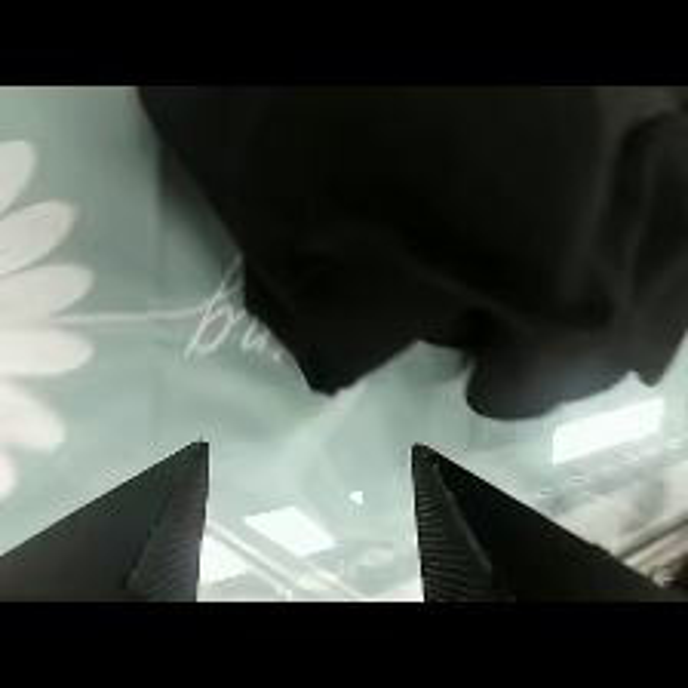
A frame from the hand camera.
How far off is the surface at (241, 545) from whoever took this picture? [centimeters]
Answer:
Depth: 27.7 centimeters.
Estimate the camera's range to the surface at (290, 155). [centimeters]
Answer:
It's roughly 25.0 centimeters from the lens.
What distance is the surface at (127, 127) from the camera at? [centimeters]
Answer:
It's about 21.9 centimeters away.
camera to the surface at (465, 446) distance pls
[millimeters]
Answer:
About 361 millimeters from the camera.
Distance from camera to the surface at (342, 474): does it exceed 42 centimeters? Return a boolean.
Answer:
False
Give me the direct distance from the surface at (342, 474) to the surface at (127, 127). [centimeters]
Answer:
Estimated: 16.1 centimeters.
